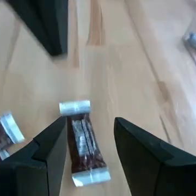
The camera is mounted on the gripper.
The three-part move needed to put the fingertips on the black-and-silver bar seen at (82, 144) is 0.7 cm left, 3.7 cm down and 3.5 cm forward.
